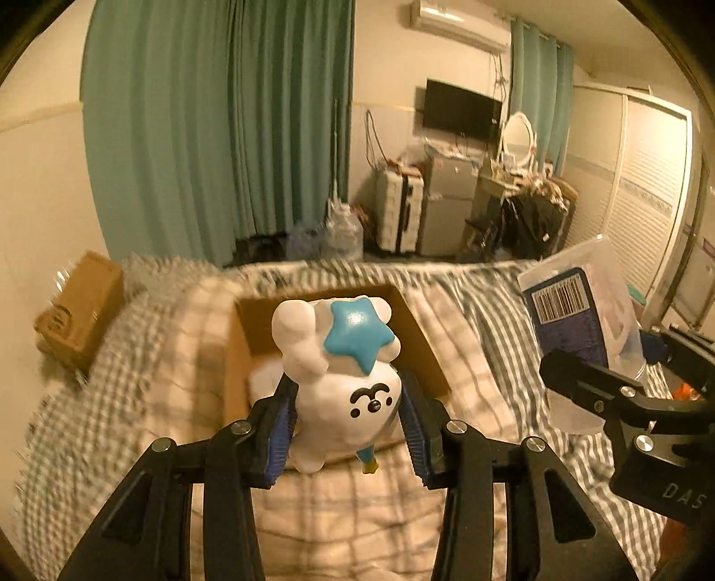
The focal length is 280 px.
(1) I want the one farther from the camera, the beige plaid blanket @ (x=348, y=528) or the open cardboard box @ (x=422, y=353).
A) the beige plaid blanket
B) the open cardboard box
Solution: B) the open cardboard box
(2) I want the one farther from the camera, the spot at pixel (x=203, y=461) or the blue star @ (x=359, y=333).
A) the spot at pixel (x=203, y=461)
B) the blue star @ (x=359, y=333)
Solution: B) the blue star @ (x=359, y=333)
(3) I want the one farther from the camera, the spot at pixel (x=373, y=337) or the spot at pixel (x=287, y=90).
A) the spot at pixel (x=287, y=90)
B) the spot at pixel (x=373, y=337)
Solution: A) the spot at pixel (x=287, y=90)
(4) I want the one farther from the camera, the spot at pixel (x=165, y=309) or the spot at pixel (x=417, y=250).
A) the spot at pixel (x=165, y=309)
B) the spot at pixel (x=417, y=250)
Solution: B) the spot at pixel (x=417, y=250)
(5) Distance from camera to the spot at pixel (x=225, y=218): does it exceed 300 centimeters?
A) Yes
B) No
Solution: B) No
